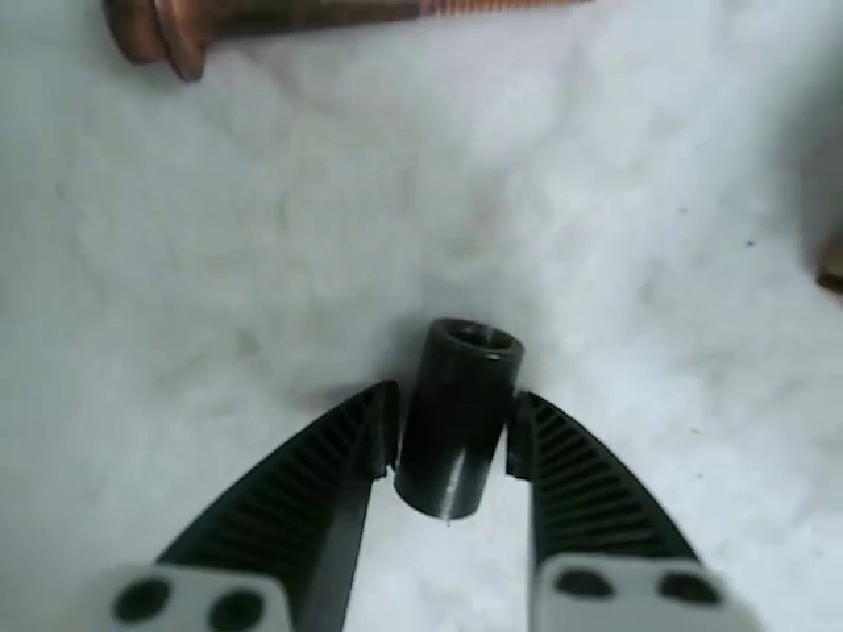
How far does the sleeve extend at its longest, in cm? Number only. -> 4.1
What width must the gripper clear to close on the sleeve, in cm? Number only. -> 2.0
